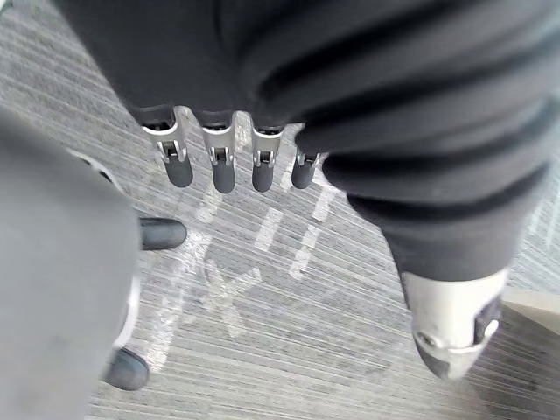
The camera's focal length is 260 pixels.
From the camera's viewpoint, is point (437, 322) closer in than point (353, 158)?
no
At what distance from the camera does point (266, 54) appear? Answer in cm. Leave out the unit.
4.9
Is it point (450, 343) or point (483, 273) that's farther from the camera?
point (450, 343)
how far point (514, 218) from point (266, 54)
Answer in cm. Leave out the unit.
6.4
What's the depth to point (514, 218)? Answer in cm. Leave out the unit.
6.0
Point (437, 322) and point (470, 314): distance? Answer in cm. Leave out the unit.
1.0
